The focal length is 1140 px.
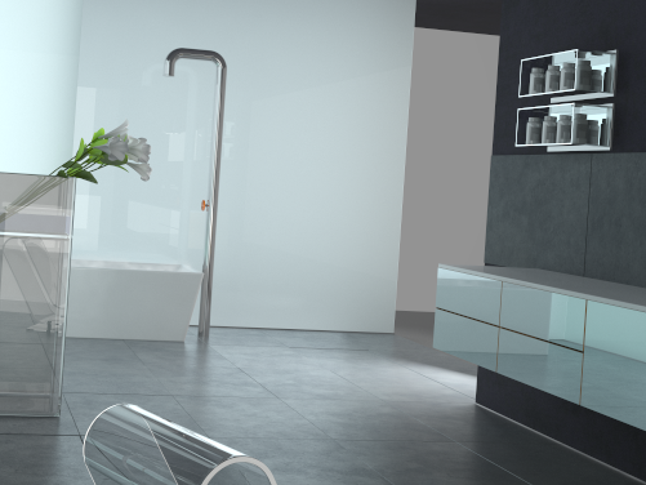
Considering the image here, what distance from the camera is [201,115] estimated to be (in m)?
11.9

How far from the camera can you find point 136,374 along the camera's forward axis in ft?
28.8

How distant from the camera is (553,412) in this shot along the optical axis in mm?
7655

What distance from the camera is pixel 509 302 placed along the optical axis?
263 inches

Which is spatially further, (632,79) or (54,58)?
(54,58)

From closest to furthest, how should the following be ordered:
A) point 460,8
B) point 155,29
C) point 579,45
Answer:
point 579,45
point 155,29
point 460,8

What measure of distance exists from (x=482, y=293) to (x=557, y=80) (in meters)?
1.51

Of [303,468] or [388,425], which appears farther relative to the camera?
[388,425]

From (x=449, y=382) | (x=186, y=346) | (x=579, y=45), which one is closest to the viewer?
(x=579, y=45)

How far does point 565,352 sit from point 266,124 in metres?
6.54

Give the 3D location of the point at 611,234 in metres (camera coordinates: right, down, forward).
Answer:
(1.73, -0.06, 7.05)

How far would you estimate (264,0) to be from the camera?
11987mm

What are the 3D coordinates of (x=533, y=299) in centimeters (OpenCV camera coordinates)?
(114, 31, 641)

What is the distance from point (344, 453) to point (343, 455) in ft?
0.22

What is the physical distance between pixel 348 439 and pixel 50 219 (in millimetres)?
2276

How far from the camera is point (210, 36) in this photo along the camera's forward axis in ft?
38.8

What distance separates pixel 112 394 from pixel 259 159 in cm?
464

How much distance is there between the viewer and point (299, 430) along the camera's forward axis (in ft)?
23.9

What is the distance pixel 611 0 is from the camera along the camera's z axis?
7187mm

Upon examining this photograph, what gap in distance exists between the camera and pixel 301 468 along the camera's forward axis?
6.29 metres

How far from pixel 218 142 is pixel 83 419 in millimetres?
4643

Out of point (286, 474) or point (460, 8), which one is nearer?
point (286, 474)

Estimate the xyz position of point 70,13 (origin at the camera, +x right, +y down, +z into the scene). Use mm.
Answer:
(-1732, -1569, 7668)
